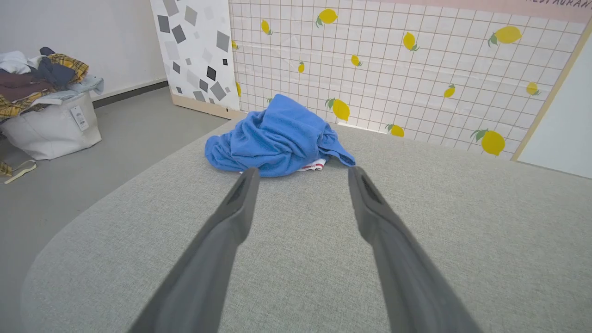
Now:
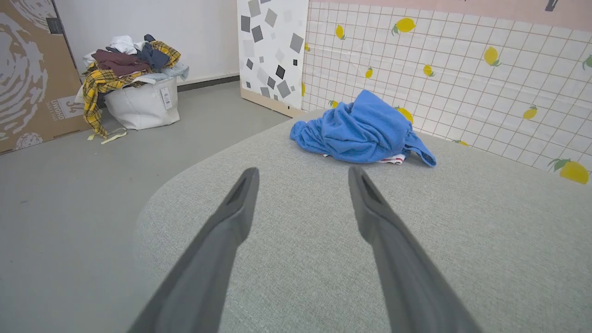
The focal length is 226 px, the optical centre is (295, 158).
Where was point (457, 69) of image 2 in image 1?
[381, 57]
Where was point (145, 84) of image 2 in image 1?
[49, 106]
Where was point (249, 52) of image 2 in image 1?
[173, 55]
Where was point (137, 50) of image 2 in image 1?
[30, 67]
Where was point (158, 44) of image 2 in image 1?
[58, 57]
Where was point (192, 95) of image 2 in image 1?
[115, 109]
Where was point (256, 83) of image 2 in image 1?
[188, 87]
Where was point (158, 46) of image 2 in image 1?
[59, 59]
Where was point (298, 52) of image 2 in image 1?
[226, 50]
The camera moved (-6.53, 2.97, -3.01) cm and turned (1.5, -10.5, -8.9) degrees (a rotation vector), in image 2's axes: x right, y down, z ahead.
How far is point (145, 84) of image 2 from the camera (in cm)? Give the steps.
Same point in image 1: (49, 106)
Lens distortion: too large to triangulate
Depth by eye ~ 110.2 cm
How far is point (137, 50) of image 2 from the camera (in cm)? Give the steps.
Same point in image 1: (30, 67)
Lens distortion: too large to triangulate
Depth by eye ~ 101.5 cm
